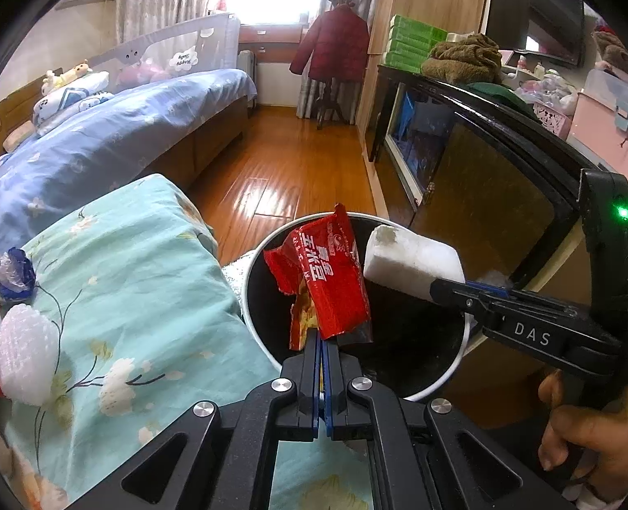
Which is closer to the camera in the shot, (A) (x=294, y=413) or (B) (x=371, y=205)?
(A) (x=294, y=413)

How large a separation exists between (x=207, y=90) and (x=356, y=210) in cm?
89.5

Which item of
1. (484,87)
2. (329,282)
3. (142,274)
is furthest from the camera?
(484,87)

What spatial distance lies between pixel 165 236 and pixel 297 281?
0.467 feet

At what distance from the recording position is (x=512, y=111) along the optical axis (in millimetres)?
232

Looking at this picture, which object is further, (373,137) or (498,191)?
(373,137)

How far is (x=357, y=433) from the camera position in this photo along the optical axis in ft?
0.206

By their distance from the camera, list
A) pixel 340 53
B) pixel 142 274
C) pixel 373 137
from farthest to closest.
pixel 340 53, pixel 373 137, pixel 142 274

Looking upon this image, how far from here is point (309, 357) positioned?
93 millimetres

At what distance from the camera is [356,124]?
2.032 meters

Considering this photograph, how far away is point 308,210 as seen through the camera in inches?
43.02

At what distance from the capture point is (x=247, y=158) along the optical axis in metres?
1.398

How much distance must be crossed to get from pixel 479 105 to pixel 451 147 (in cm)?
12.5

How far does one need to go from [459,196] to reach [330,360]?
0.421m

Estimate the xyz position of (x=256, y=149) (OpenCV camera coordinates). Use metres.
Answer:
(-0.361, -0.666, 1.495)

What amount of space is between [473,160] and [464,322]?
0.313m

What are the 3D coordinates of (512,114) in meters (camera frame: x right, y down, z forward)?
(0.264, -0.197, 0.227)

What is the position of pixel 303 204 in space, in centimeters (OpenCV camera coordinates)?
(-4.7, -22.4, 112.1)

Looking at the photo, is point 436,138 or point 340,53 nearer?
point 436,138

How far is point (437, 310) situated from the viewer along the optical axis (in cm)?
19.2

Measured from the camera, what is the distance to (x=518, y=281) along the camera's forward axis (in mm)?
234

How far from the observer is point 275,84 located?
79.98 inches

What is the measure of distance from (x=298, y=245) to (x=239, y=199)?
1053 mm
